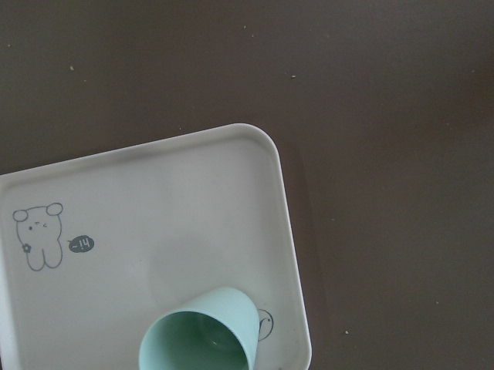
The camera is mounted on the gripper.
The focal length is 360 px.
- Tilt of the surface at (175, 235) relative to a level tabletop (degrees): 0
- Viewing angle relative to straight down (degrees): 13
